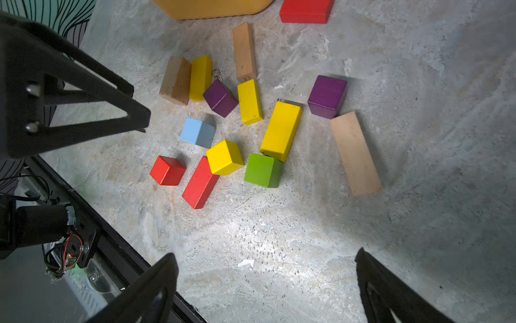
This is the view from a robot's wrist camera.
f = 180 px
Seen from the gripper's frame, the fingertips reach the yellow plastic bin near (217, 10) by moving 7.0 centimeters left, 15.3 centimeters up and 27.3 centimeters forward.
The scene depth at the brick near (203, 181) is 23.5 centimeters.
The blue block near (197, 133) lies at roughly 23.2 centimeters from the camera.
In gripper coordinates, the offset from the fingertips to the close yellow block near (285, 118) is 2.5 centimeters right, 3.5 centimeters up and 14.3 centimeters forward.
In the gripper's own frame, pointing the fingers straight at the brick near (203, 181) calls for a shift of 7.8 centimeters left and 4.0 centimeters down.
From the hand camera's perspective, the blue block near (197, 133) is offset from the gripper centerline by 1.2 centimeters up.
